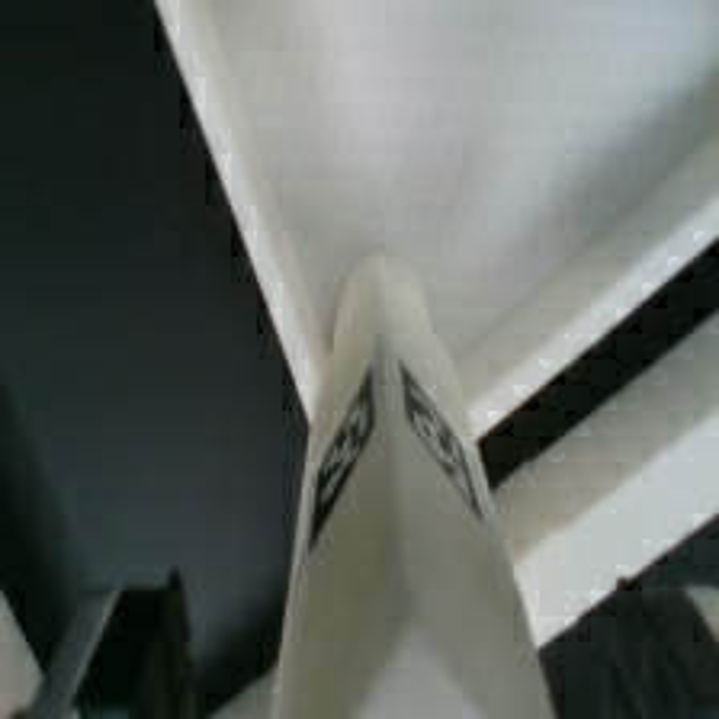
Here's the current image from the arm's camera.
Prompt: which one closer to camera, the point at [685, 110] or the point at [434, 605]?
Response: Of the point at [685, 110] and the point at [434, 605], the one in front from the camera's view is the point at [434, 605].

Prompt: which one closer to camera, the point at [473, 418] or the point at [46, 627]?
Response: Of the point at [473, 418] and the point at [46, 627], the one in front from the camera's view is the point at [473, 418].

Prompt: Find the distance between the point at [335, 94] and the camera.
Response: The point at [335, 94] has a depth from the camera of 170 mm.

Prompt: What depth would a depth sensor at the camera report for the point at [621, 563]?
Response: The depth of the point at [621, 563] is 168 mm.

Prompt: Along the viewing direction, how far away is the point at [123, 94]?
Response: From the lens, the point at [123, 94] is about 172 mm away.

